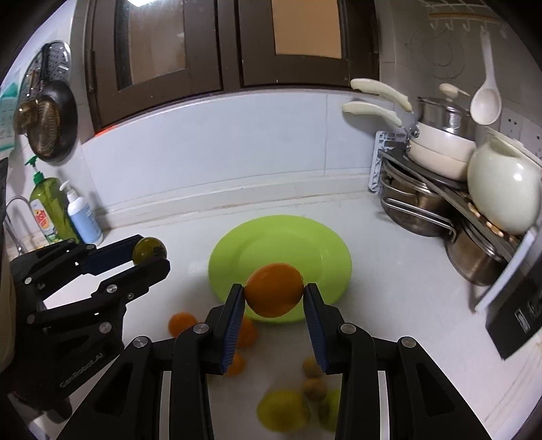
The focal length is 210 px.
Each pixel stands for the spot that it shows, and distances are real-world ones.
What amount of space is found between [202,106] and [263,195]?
24.1cm

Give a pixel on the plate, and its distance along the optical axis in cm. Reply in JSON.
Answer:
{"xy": [281, 243], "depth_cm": 36.1}

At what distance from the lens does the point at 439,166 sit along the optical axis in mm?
273

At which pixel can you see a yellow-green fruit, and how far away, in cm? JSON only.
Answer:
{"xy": [281, 411], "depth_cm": 13.2}

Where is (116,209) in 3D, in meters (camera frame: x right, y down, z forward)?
(-0.413, -0.062, 0.430)

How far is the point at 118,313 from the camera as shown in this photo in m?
0.080

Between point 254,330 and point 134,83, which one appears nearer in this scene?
point 254,330

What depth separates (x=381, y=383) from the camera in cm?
16.3

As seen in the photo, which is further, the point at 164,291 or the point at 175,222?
the point at 175,222

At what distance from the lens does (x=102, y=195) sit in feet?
1.313

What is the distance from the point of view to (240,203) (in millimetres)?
475

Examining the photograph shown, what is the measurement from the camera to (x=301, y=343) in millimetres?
227

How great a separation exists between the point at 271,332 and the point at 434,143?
0.410 m

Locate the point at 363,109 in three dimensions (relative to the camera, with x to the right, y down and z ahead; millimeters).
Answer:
(179, -249, 340)

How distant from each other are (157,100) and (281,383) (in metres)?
0.575

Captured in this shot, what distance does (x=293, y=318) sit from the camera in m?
0.237

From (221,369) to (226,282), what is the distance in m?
0.234

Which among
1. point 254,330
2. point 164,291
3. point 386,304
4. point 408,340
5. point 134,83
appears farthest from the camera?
point 134,83

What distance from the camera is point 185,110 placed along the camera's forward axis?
1.107ft
